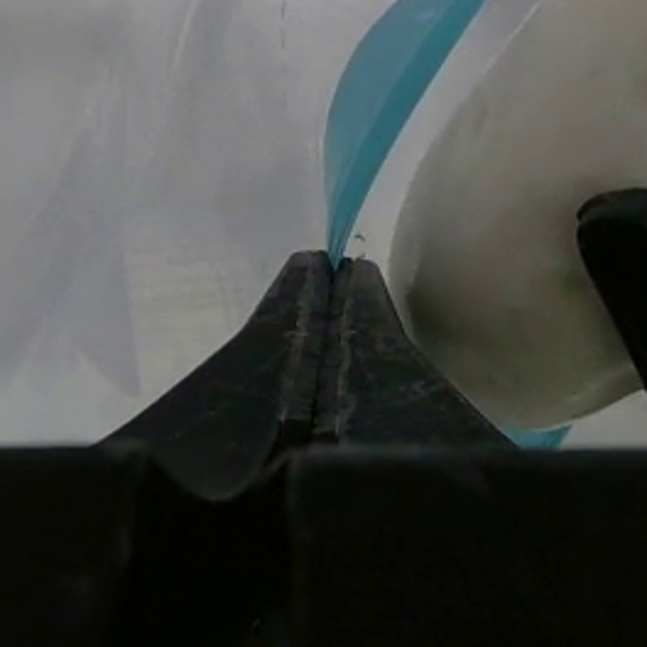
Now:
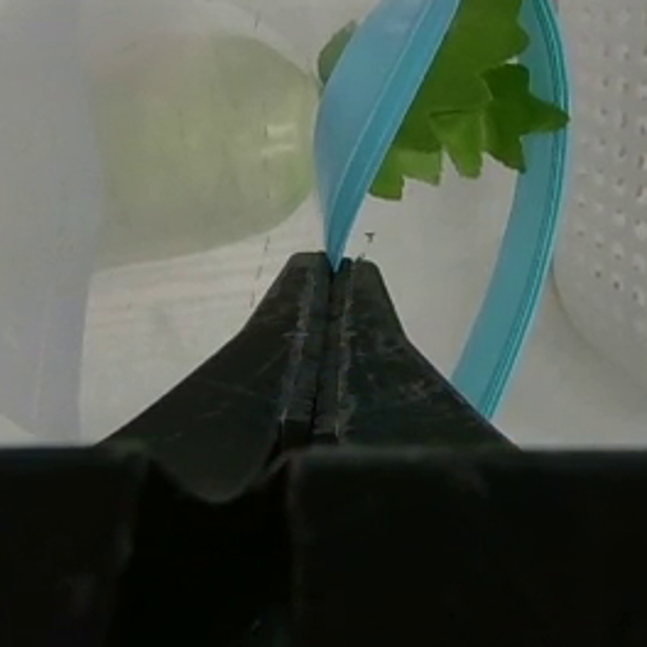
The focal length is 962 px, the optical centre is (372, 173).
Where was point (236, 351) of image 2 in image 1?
on the gripper
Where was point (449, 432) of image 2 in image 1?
on the gripper
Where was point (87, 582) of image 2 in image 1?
on the gripper
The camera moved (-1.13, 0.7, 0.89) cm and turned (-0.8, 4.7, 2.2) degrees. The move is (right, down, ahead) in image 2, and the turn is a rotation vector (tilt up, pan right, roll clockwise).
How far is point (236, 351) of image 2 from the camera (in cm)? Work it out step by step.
Same point in image 1: it moves with the camera, so can't triangulate
Depth: about 10.4 cm
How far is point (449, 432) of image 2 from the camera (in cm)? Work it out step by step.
Same point in image 1: it moves with the camera, so can't triangulate
Depth: about 8.2 cm
